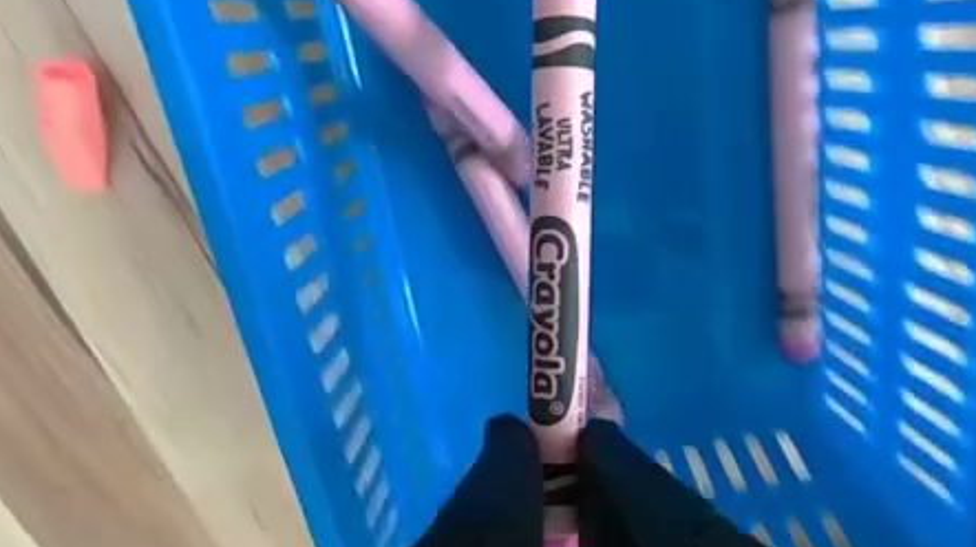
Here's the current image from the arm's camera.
Consider the orange cap located at column 71, row 106. Is the pink crayon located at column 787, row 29 to its right or its left in the image?
right
Relative to the blue basket located at column 860, row 455, which way is the orange cap located at column 71, row 106 in the photo: right or left?
left
The orange cap located at column 71, row 106 stays where it is. Does the blue basket located at column 860, row 455 need to move up or down in the image to get there?
up
In the image, does the pink crayon appear up or down from the blue basket located at column 860, row 455?
up
